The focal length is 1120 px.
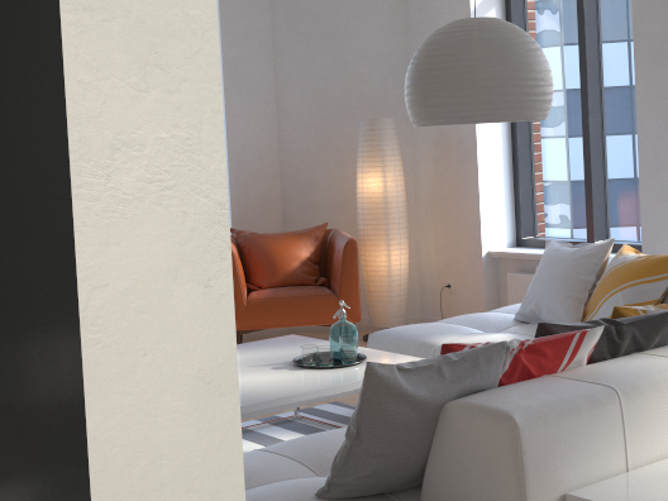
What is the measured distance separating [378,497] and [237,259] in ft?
13.0

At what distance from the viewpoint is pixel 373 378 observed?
2.95 m

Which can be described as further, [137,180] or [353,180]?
[353,180]

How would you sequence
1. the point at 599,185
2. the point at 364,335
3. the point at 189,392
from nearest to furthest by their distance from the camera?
the point at 189,392 → the point at 599,185 → the point at 364,335

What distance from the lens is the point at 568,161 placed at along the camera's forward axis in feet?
25.1

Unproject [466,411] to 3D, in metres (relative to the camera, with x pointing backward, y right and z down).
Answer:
(-2.99, 0.35, 0.42)

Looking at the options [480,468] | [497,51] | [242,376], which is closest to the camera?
[480,468]

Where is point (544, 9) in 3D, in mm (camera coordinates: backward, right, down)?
(-7670, 1441, -1651)

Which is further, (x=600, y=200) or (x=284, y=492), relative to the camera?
(x=600, y=200)

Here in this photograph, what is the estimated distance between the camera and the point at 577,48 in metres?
7.49

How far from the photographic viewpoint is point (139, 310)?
943 millimetres

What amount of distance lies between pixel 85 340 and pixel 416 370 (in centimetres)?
220

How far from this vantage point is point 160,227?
0.95m

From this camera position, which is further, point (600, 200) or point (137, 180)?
point (600, 200)

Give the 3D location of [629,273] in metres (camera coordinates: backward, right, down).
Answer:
(-5.36, 1.39, 0.11)

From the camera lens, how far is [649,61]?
257 inches

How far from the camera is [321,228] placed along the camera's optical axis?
301 inches

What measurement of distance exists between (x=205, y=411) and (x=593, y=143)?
6686 mm

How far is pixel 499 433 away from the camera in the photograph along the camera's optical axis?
114 inches

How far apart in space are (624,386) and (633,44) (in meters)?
4.49

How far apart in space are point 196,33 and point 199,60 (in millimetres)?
23

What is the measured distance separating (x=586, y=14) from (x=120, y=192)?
677cm

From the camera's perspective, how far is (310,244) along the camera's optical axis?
7514 mm
